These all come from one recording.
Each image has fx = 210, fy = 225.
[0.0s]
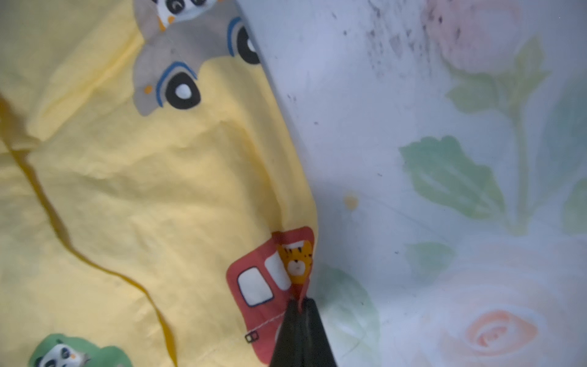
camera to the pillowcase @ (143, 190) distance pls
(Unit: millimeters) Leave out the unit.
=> 103
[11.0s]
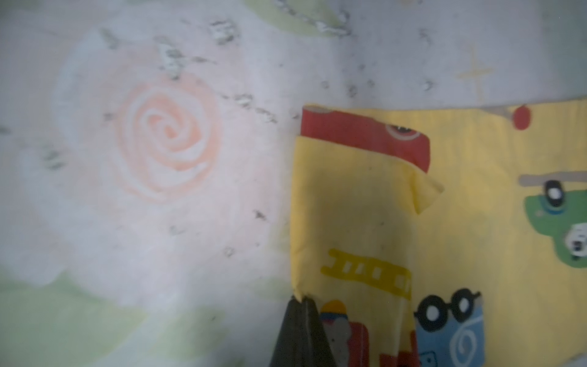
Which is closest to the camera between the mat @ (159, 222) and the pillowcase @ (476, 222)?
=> mat
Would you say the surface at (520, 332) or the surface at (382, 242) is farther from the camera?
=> surface at (520, 332)
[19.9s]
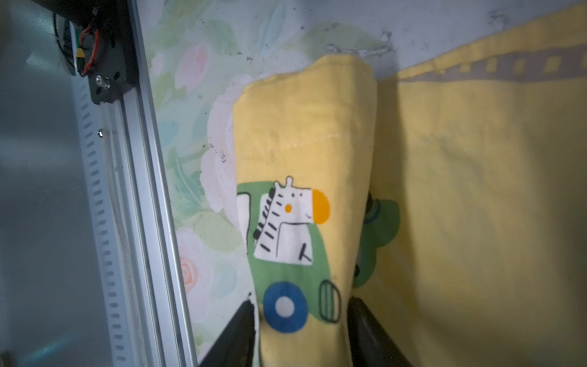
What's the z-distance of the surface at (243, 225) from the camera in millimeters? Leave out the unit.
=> 100
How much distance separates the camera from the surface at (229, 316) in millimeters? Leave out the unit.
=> 172
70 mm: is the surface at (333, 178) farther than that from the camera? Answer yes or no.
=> Yes.
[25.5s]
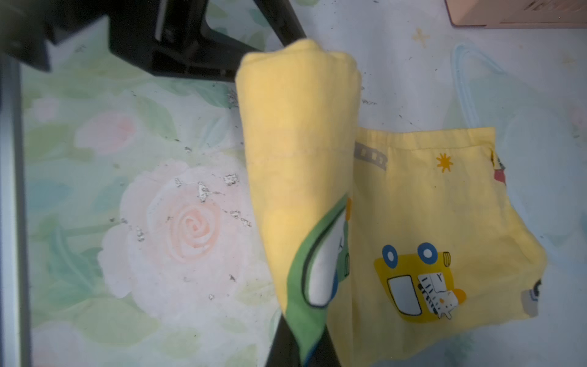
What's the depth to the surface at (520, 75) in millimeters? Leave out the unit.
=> 267
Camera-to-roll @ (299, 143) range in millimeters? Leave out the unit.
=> 71
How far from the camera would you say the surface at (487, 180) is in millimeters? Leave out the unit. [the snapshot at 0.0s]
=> 97
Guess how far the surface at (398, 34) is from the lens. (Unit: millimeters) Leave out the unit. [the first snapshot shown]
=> 95
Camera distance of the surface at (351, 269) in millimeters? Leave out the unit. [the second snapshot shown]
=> 98
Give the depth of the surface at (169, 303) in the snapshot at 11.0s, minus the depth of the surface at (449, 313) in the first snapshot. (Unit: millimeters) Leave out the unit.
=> -20
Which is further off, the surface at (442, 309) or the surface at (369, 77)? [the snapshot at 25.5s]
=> surface at (369, 77)
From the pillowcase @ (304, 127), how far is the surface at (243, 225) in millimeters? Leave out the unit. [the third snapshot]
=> 52
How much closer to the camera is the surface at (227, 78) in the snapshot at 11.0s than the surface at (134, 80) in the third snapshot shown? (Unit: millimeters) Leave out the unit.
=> 119
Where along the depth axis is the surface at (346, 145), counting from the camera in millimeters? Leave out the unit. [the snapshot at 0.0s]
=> 102
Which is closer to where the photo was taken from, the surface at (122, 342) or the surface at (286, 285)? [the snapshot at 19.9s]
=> surface at (286, 285)
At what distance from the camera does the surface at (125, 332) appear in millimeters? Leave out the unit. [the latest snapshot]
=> 151
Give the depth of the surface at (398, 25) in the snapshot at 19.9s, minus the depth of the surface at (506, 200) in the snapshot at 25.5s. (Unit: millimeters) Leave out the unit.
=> -104
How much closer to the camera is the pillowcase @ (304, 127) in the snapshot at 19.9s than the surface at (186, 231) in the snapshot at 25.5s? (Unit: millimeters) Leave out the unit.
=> 73
